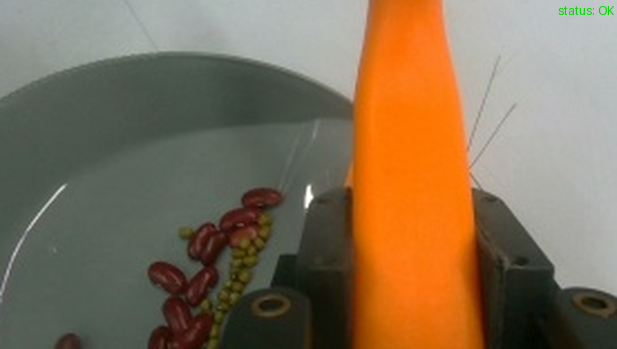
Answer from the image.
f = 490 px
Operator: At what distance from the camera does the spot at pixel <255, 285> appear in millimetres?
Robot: Its depth is about 181 mm.
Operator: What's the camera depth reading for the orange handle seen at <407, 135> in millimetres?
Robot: About 95 mm from the camera.
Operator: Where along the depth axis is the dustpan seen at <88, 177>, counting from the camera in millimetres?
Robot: The depth is 210 mm.
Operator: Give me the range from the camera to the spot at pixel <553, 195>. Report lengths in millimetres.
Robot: Somewhere near 186 mm.
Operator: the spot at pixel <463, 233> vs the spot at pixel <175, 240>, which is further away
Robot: That would be the spot at pixel <175, 240>.
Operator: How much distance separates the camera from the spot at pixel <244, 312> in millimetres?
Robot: 70 mm or so.
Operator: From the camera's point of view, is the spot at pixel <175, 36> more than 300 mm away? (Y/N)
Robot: N
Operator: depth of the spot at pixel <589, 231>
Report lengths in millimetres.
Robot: Estimated at 176 mm.
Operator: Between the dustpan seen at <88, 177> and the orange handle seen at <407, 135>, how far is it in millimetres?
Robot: Close to 159 mm.
